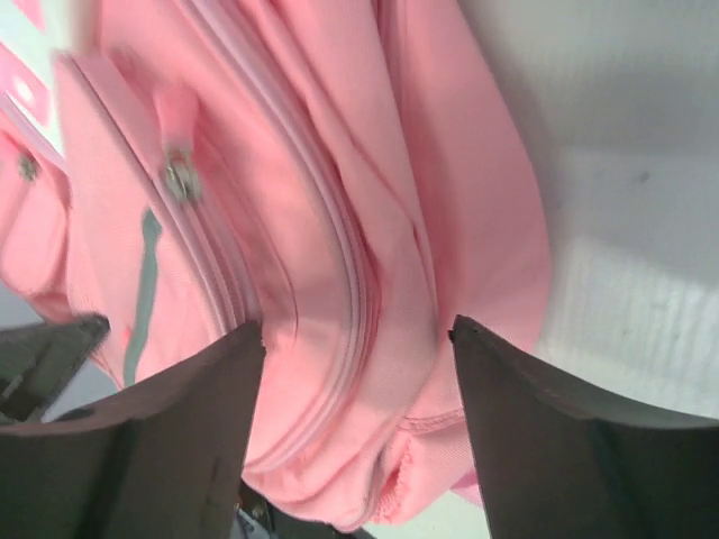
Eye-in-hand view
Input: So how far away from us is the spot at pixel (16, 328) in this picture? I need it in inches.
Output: It's 11.2 inches away.
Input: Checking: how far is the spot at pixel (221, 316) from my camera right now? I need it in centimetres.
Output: It's roughly 13.4 centimetres from the lens.
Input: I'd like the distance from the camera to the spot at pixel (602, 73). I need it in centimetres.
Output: Looks like 14.6 centimetres.
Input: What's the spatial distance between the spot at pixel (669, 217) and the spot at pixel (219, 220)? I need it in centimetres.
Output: Somewhere around 15.7 centimetres.
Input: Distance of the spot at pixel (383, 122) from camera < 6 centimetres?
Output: no
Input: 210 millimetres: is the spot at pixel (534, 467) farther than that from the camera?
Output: no
